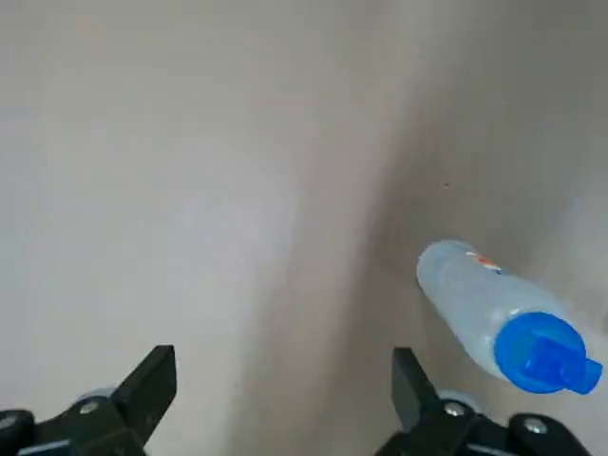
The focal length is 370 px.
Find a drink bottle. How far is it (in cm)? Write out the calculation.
Pixel: (481, 309)
Endpoints: (479, 366), (533, 283)
Span in pixels = sqrt((533 - 479)^2 + (366 - 283)^2) = 99 px
True span ≈ 8.6 cm
Distance = focal length * true span / span in pixels = 370 * 8.6 / 99 = 32.1 cm
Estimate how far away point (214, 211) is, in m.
0.523
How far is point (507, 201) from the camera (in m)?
0.491
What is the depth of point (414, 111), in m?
0.480
